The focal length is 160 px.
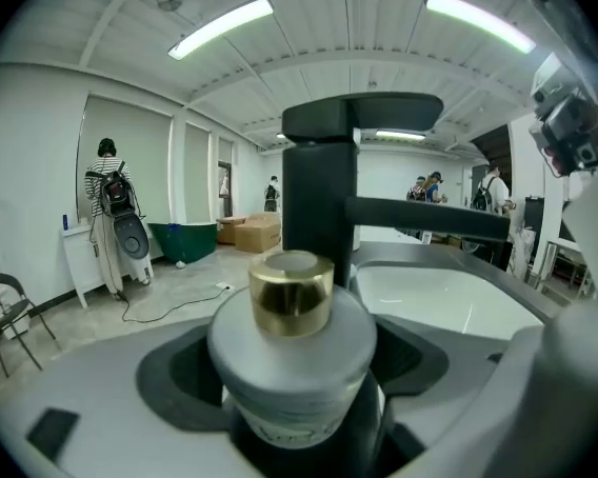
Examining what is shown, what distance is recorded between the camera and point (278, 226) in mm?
3116

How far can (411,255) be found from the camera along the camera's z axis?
354 mm

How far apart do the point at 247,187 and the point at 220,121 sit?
6.109 ft

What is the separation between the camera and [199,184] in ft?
9.51

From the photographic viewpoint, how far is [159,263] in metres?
2.00

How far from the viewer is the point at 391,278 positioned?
0.923 feet

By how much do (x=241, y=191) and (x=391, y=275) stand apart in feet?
14.24

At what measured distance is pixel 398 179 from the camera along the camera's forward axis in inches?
156.07

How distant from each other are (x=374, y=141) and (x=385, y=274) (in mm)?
4775

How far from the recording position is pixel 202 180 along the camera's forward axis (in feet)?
9.75

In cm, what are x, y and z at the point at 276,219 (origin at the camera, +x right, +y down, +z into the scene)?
(-44.4, -38.4, 309.4)

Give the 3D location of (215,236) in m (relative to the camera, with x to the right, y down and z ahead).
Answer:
(-1.496, -0.050, 2.663)

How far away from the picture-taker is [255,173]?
4.51 metres

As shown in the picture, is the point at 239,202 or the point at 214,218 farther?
the point at 239,202

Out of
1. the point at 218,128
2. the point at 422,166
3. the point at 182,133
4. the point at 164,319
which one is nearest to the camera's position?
the point at 164,319

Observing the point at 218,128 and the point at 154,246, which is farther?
the point at 218,128

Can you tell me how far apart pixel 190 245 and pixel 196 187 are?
1.45 meters

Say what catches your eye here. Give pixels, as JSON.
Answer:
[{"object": "bottle", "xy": [292, 339]}, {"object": "black faucet", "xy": [319, 203]}]
